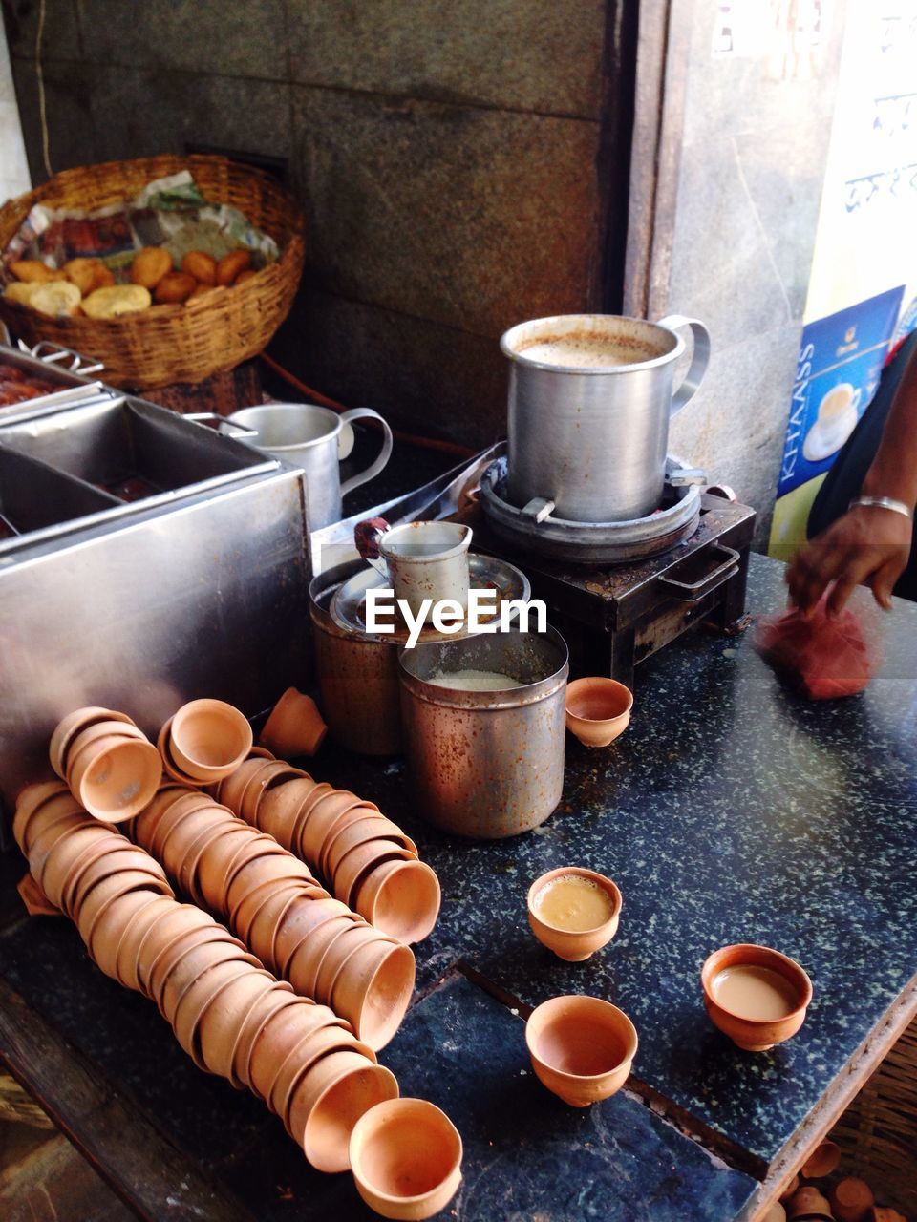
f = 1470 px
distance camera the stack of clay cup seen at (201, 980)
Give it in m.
1.09
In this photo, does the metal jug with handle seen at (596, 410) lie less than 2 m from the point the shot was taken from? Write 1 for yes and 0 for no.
1
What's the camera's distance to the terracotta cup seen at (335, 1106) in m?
1.06
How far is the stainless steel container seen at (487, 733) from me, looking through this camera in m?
1.24
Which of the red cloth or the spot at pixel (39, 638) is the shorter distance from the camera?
spot at pixel (39, 638)
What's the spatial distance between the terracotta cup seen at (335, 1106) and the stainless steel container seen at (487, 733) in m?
0.33
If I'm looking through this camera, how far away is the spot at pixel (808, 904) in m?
1.24
